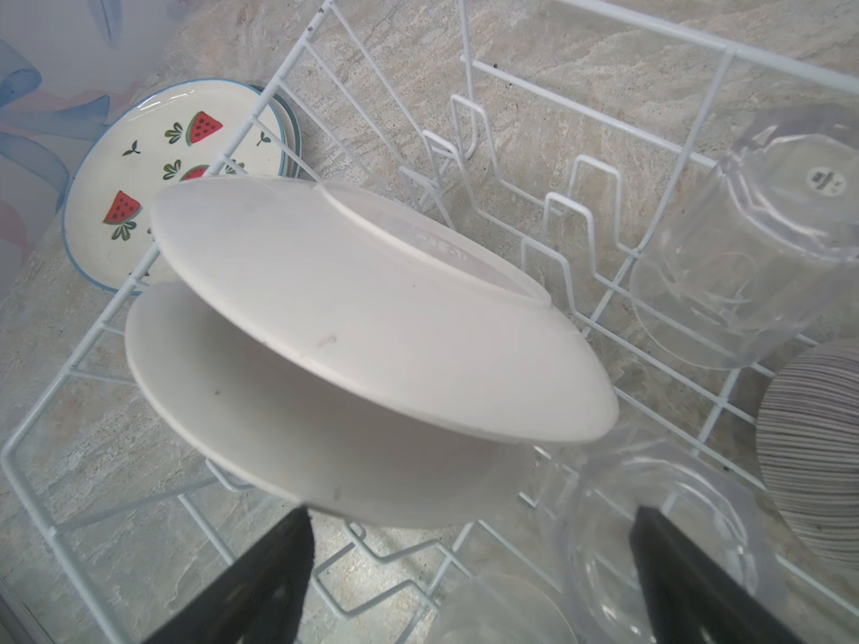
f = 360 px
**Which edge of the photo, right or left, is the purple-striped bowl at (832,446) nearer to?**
right

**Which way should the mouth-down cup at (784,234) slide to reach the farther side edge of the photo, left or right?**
left

